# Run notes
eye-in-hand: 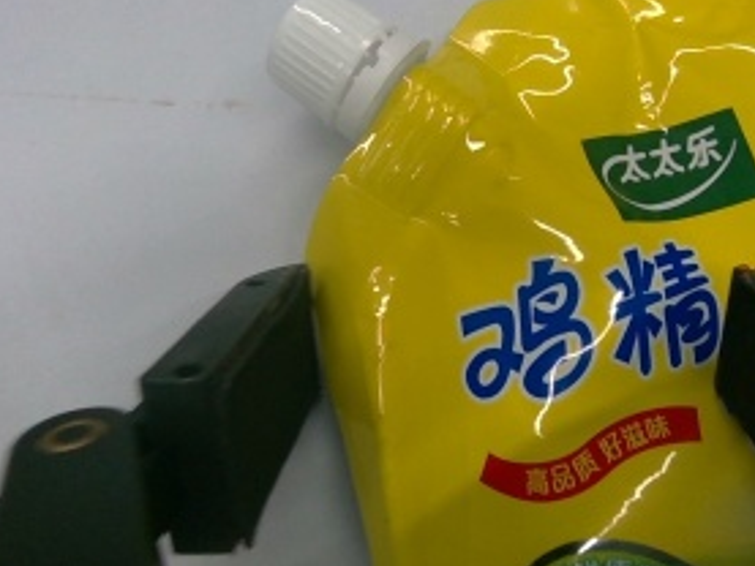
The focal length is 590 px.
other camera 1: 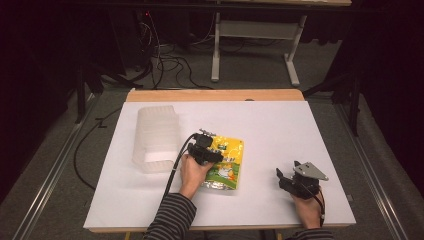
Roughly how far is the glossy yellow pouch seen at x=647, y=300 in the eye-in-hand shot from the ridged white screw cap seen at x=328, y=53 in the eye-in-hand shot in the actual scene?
around 7.0 cm
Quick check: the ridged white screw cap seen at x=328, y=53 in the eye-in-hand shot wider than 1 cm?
yes
